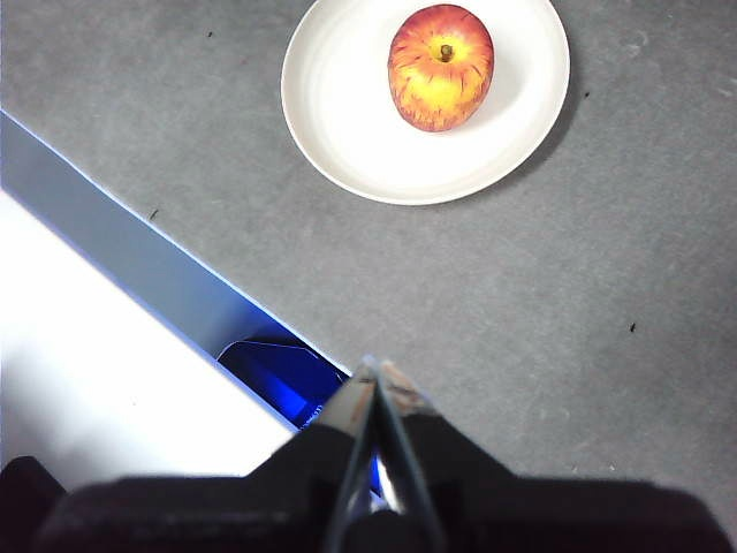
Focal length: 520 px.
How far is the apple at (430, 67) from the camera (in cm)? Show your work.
True size ≈ 6.5 cm
Edge pixels: (388, 67), (493, 67)
Size in pixels = 493 − 388 = 105 px
Depth = focal length × true size / size in pixels = 520 × 6.5 / 105 = 32.2 cm
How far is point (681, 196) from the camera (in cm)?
34.0
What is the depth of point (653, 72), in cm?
36.3
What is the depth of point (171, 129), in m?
0.418
